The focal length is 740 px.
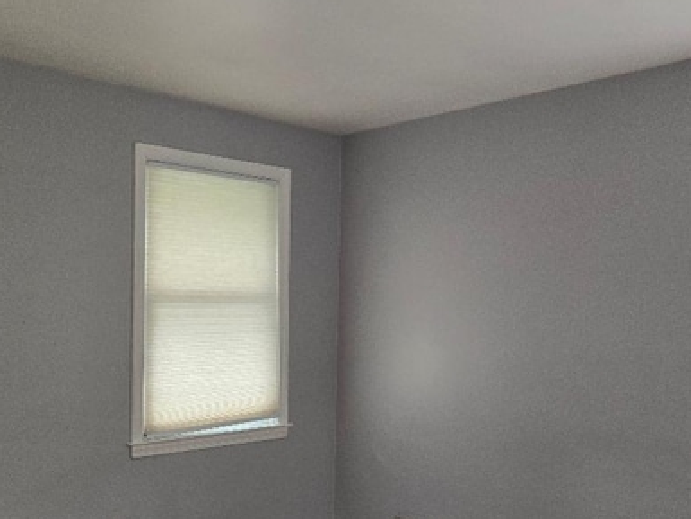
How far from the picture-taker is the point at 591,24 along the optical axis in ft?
8.83

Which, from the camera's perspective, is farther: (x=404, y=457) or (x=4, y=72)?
(x=404, y=457)

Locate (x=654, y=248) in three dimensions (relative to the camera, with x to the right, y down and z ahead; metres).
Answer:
(1.28, -0.04, 3.09)

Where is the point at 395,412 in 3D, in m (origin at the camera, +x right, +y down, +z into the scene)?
(0.28, 0.86, 4.09)

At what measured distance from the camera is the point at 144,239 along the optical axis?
3.58 meters

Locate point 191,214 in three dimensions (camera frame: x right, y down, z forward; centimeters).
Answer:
(-79, -22, 380)

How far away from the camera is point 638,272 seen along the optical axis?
10.3 ft

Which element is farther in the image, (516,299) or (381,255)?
(381,255)

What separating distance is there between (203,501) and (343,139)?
2.24 m

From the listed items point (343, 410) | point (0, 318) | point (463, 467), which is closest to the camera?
point (0, 318)

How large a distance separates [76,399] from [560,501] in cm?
226

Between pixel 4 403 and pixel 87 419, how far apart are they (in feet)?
1.25

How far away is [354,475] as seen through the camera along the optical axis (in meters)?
4.28

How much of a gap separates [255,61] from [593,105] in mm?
1494

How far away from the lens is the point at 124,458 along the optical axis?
3.47 meters

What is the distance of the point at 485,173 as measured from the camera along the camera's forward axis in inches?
148

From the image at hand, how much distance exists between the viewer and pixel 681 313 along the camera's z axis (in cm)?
300

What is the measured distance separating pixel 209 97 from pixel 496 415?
2.11 metres

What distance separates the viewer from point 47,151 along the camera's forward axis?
3.29 m

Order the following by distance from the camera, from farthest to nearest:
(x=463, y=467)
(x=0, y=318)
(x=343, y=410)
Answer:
1. (x=343, y=410)
2. (x=463, y=467)
3. (x=0, y=318)

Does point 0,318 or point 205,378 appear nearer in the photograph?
point 0,318

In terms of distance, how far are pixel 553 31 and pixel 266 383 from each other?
7.76ft

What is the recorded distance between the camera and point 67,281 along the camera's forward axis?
131 inches
